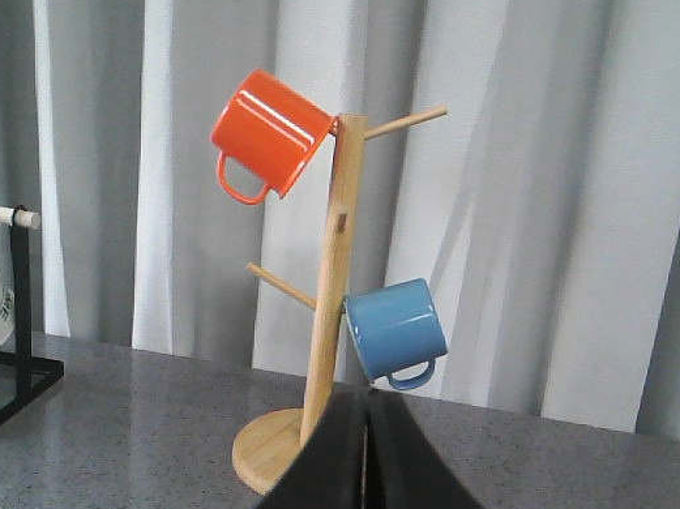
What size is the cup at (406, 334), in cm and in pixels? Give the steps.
Physical size ≈ 6.8 cm
Opposite edges: (356, 349), (440, 325)
Size in pixels = √((440 − 356)² + (349 − 325)²) = 87 px
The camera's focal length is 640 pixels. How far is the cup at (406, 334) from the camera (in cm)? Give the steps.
Depth = focal length × physical size / size in pixels = 640 × 6.8 / 87 = 50.0 cm
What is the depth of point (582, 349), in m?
0.660
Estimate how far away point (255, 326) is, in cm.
71.2
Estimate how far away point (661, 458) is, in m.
0.636
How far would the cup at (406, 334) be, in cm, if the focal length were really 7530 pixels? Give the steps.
Depth = focal length × physical size / size in pixels = 7530 × 6.8 / 87 = 588.6 cm
